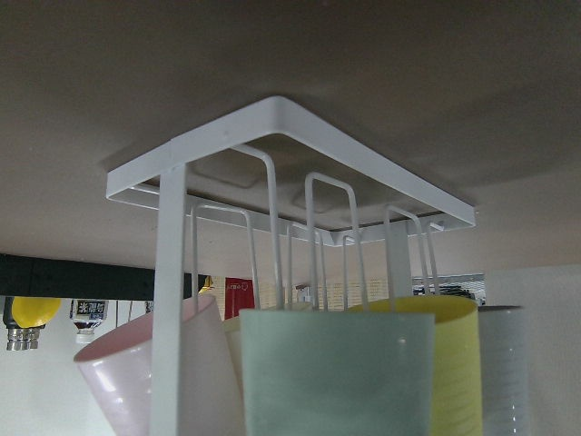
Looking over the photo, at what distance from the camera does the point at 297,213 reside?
33.1 cm

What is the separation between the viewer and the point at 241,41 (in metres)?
0.127

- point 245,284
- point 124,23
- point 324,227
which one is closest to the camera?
point 124,23

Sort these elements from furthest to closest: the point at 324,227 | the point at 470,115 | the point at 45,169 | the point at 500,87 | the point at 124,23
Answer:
the point at 324,227 → the point at 45,169 → the point at 470,115 → the point at 500,87 → the point at 124,23

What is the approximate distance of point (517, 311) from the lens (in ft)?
0.820

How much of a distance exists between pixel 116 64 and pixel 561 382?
1362mm

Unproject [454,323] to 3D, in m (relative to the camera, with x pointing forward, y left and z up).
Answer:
(0.193, -0.075, -0.047)

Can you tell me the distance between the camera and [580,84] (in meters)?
0.154

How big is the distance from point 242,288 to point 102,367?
685mm

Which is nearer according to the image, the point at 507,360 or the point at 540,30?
the point at 540,30

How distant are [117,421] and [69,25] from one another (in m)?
0.173

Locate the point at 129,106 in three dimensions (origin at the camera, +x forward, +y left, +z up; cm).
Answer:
(16.5, 6.3, 4.4)

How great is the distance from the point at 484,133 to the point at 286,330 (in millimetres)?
132

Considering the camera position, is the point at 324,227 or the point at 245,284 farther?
the point at 245,284

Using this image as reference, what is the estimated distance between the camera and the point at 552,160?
22.7cm

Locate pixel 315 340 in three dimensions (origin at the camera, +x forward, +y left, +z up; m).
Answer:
(0.129, -0.007, -0.037)

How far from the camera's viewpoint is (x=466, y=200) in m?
0.303

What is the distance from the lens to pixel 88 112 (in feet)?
0.552

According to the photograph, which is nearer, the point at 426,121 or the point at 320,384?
the point at 320,384

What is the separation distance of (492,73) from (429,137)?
0.173 ft

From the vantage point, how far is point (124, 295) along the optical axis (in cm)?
61.3

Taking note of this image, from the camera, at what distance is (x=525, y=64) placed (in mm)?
141

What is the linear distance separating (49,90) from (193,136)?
5.6 centimetres
